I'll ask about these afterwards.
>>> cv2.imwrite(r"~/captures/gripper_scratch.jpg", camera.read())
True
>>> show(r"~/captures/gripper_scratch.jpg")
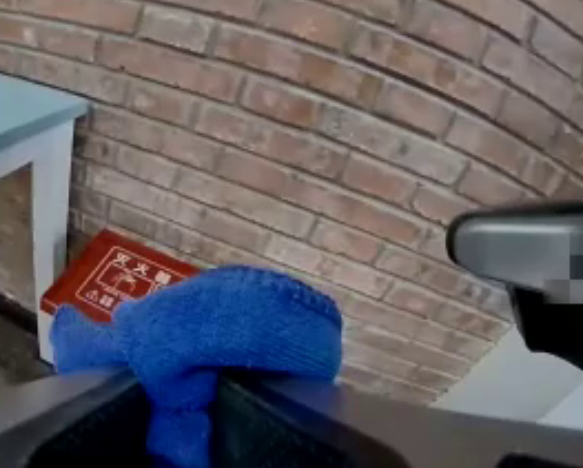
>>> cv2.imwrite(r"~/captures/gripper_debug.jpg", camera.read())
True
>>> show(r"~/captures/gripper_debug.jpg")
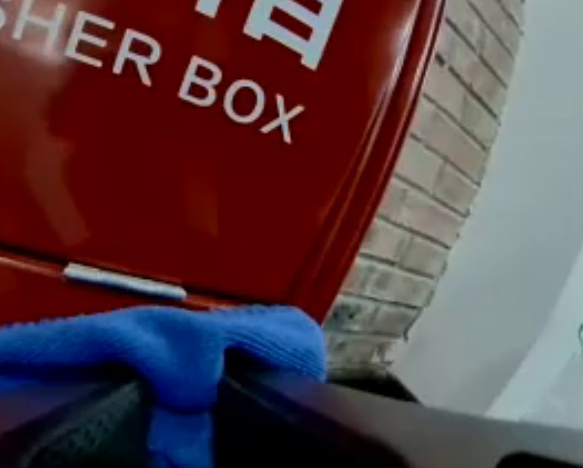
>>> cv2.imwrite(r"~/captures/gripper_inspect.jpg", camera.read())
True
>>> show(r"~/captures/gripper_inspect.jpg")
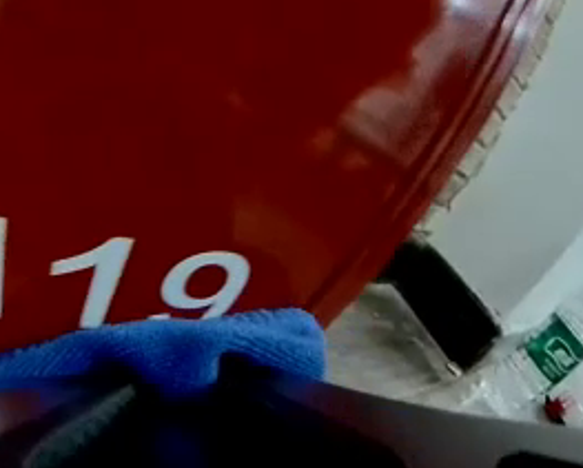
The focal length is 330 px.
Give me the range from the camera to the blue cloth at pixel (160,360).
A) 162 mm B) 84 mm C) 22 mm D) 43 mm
B
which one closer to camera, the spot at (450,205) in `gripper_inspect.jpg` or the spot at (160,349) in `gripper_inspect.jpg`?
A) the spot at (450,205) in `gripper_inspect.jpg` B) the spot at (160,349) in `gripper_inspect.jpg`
B
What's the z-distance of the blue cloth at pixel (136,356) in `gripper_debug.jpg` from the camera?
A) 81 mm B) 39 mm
A
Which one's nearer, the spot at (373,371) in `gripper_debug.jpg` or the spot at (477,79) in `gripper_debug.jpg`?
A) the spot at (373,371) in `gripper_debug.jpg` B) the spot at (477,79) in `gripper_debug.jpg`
B
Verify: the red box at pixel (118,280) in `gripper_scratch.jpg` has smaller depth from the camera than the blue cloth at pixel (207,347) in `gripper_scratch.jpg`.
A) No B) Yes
A
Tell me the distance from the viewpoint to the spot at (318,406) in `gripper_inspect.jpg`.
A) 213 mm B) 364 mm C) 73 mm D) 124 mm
C
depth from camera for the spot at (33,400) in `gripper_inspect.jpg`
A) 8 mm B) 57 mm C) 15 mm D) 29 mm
B
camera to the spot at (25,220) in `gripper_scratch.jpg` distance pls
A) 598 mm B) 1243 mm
A
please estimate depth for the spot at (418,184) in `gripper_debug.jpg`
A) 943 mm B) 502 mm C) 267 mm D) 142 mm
B
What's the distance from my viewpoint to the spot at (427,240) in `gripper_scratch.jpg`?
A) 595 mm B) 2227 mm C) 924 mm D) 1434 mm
A
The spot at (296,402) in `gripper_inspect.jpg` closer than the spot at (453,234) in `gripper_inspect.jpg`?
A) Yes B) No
A
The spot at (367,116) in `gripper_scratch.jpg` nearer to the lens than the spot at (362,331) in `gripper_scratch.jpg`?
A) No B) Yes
B
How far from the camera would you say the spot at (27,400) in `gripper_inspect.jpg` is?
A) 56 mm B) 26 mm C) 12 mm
A
